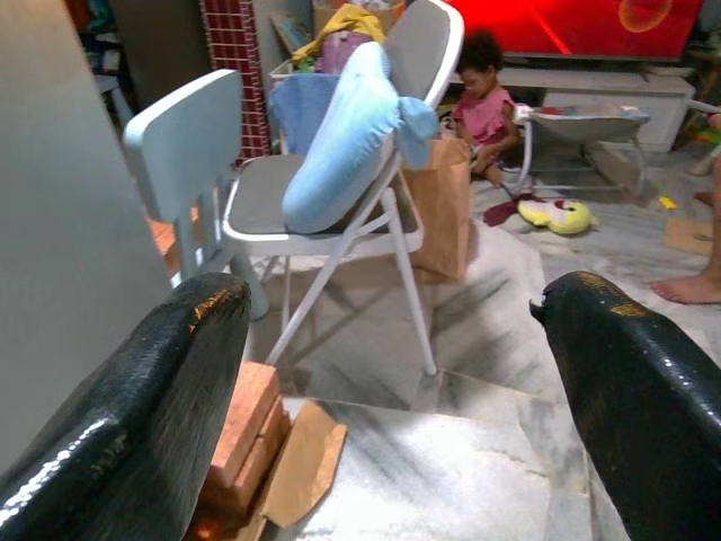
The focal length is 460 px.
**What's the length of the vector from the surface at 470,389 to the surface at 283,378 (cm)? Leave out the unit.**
43.1

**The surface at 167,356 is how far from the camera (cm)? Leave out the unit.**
6.4

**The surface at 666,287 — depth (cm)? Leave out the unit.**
126.7

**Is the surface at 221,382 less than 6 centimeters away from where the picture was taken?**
No.

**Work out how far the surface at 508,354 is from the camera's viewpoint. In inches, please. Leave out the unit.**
43.7

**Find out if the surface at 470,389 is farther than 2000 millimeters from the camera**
No.

